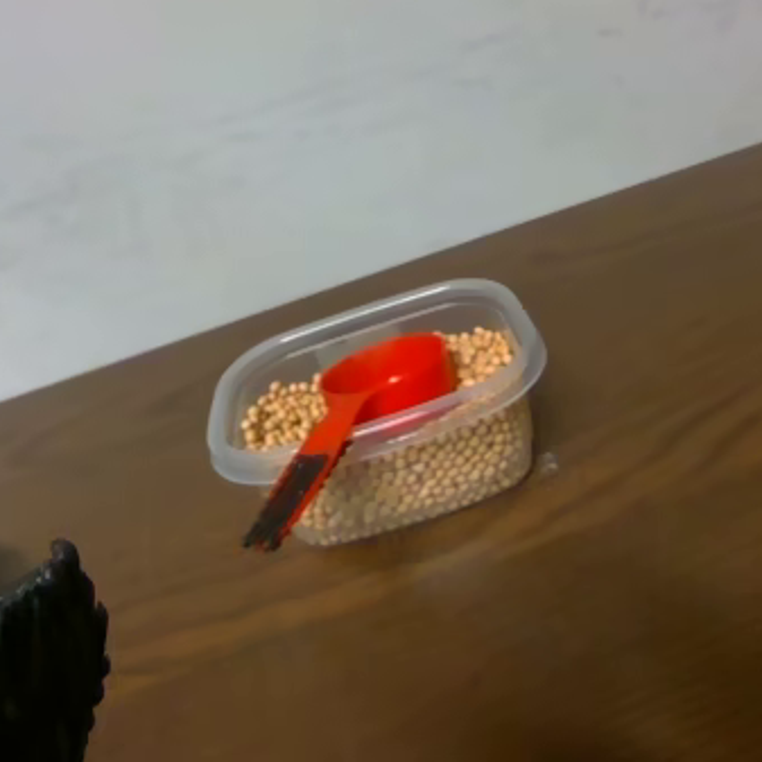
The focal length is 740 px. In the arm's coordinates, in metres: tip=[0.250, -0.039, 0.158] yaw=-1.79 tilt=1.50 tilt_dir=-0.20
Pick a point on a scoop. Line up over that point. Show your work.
Scoop: pixel (396, 374)
Going straight down, the gripper lands: below the image
Gap right in the image ≈ -0.048 m
Gap up in the image ≈ 0.224 m
Image right, in the arm's axes = (cos(yaw), sin(yaw)) = (cos(-1.79), sin(-1.79)) = (-0.217, -0.976)
Image up, in the arm's axes = (-sin(yaw), cos(yaw)) = (0.976, -0.217)
Move = gap right * image right + gap up * image up = -0.048 * (-0.217, -0.976) + 0.224 * (0.976, -0.217) = (0.229, -0.002) m
Goal = tip + move = (0.250, -0.039) + (0.229, -0.002) = (0.479, -0.041) m
Distance to move = sqrt(0.229^2 + (-0.002)^2) = 0.229 m
Lined up already (within 0.02 m)? 0.229 >= 0.02, so no
